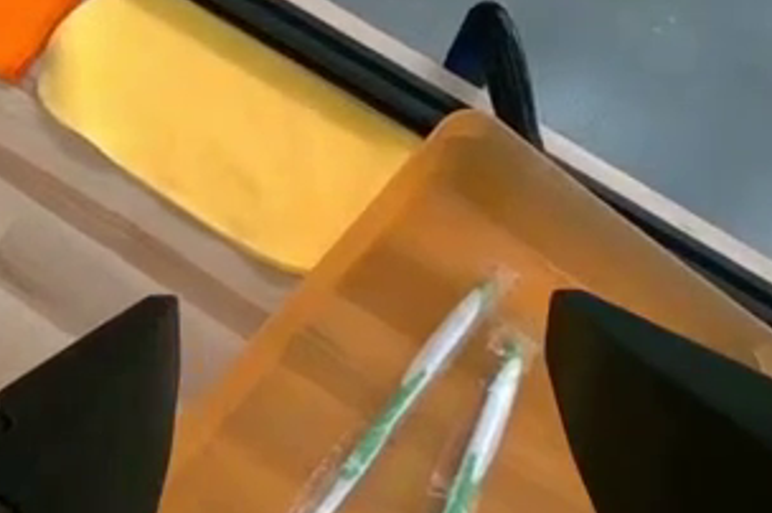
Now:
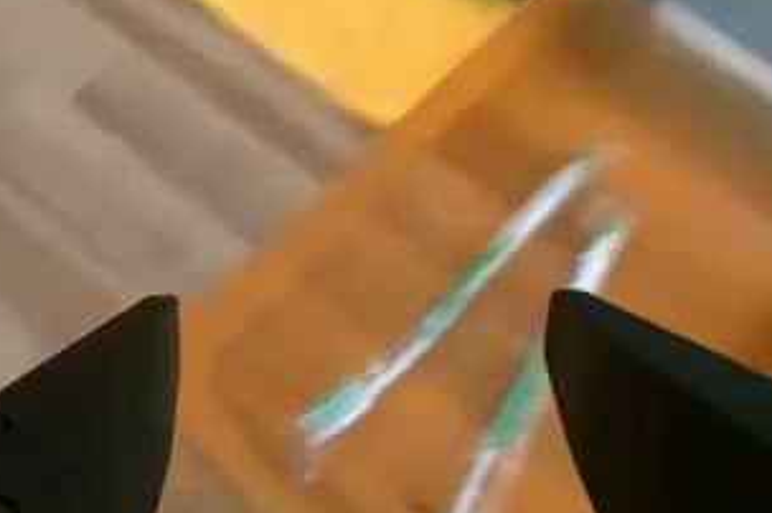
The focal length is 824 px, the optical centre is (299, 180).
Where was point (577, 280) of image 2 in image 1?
[487, 408]
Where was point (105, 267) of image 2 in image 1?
hidden
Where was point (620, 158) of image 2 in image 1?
[517, 283]
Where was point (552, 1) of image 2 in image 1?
[448, 139]
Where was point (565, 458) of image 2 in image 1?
out of view
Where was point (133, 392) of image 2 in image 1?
on the gripper
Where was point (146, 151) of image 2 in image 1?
[59, 313]
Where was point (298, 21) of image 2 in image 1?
[202, 171]
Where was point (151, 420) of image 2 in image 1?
on the gripper
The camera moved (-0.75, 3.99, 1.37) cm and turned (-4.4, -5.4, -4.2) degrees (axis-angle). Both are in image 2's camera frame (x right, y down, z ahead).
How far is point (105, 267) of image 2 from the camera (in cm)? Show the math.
Match in image 1: hidden, so can't triangulate
Depth ≈ 37.3 cm
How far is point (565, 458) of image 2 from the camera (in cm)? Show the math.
Match in image 1: out of view, so can't triangulate
Depth ≈ 34.6 cm
